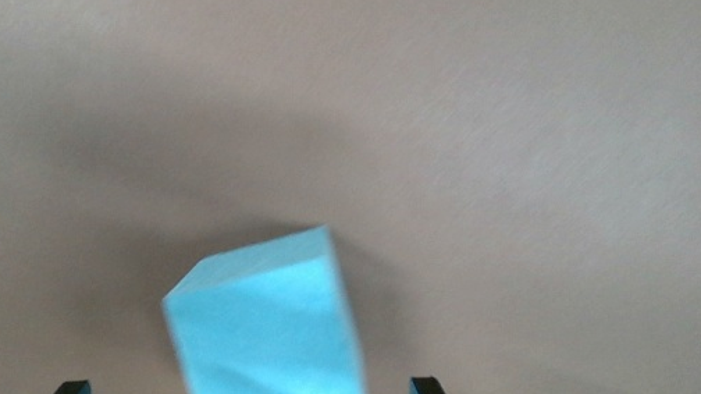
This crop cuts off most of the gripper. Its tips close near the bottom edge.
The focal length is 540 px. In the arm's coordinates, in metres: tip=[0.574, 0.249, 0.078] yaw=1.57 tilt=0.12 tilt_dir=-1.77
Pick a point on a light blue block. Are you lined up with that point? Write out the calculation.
Light blue block: at (259, 316)
Going straight down, the gripper lands at: (263, 358)
Offset right in the image ≈ -0.001 m
Offset up in the image ≈ 0.015 m
Image right, in the arm's axes = (cos(yaw), sin(yaw)) = (cos(1.57), sin(1.57)) = (0.001, 1.000)
Image up, in the arm's axes = (-sin(yaw), cos(yaw)) = (-1.000, 0.001)
Move = offset right * image right + offset up * image up = -0.001 * (0.001, 1.000) + 0.015 * (-1.000, 0.001) = (-0.015, -0.001) m
New position = tip + move = (0.574, 0.249) + (-0.015, -0.001) = (0.559, 0.248) m
Length of the move = sqrt((-0.015)^2 + (-0.001)^2) = 0.015 m
Lined up (within 0.02 m)? 0.015 < 0.02, so yes
